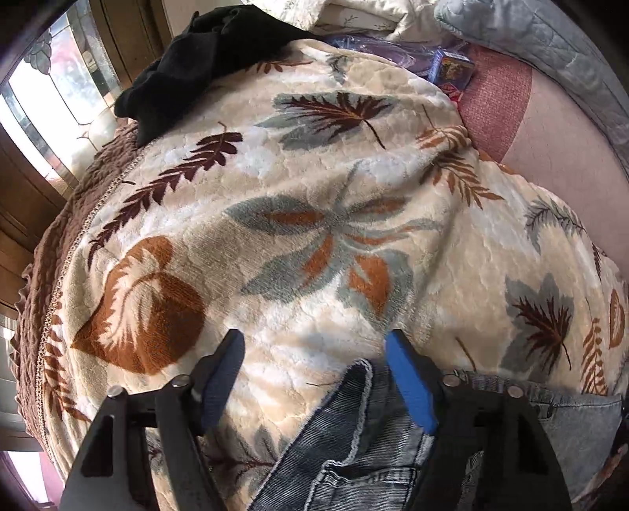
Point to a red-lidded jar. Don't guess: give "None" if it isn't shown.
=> None
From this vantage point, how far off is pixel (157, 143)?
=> 9.3 inches
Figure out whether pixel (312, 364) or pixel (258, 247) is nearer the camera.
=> pixel (312, 364)
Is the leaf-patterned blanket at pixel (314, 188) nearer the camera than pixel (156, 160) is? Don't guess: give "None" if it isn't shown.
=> yes
